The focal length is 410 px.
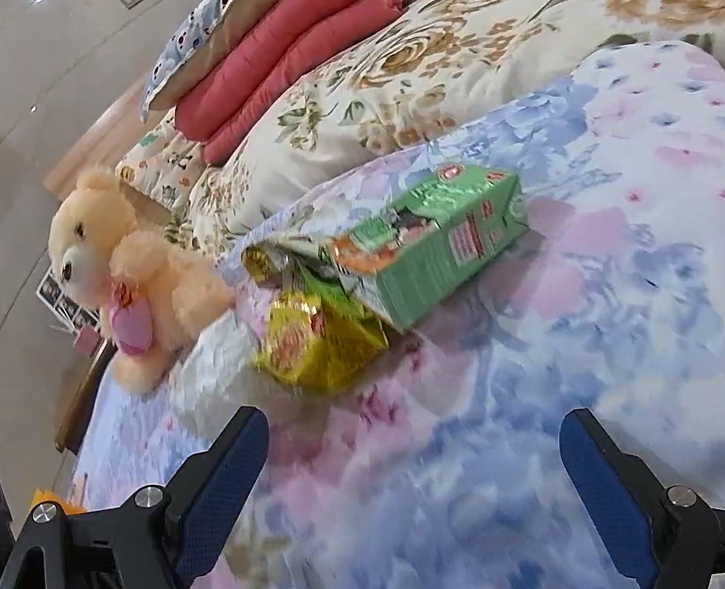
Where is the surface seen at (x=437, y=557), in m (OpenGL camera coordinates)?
(0.023, -0.090, -0.119)

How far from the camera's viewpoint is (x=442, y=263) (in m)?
0.172

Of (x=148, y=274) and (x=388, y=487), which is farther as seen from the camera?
(x=148, y=274)

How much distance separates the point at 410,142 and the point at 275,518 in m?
0.359

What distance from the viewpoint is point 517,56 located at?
0.313 m

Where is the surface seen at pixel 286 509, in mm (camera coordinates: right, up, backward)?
(-39, -104, -181)

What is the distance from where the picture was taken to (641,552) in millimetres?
55

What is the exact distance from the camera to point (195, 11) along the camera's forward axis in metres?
0.695

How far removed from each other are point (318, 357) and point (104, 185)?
12.56 inches

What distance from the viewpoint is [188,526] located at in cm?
6.8

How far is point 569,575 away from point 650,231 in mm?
132

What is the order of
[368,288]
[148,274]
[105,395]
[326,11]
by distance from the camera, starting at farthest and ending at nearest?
[326,11] → [105,395] → [148,274] → [368,288]

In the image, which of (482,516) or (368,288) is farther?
(368,288)

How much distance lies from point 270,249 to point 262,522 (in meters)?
0.160

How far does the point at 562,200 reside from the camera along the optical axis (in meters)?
0.181

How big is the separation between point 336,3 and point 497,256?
729 mm

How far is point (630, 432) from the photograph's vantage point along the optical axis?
4.03 inches

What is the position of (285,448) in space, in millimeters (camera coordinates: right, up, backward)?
(-43, -82, -209)

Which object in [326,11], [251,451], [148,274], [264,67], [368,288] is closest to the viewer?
[251,451]

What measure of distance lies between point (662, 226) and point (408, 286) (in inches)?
4.33

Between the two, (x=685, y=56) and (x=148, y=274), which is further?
(x=148, y=274)

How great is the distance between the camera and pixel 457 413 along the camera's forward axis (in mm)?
152

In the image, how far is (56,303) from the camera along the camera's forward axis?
37.26 inches
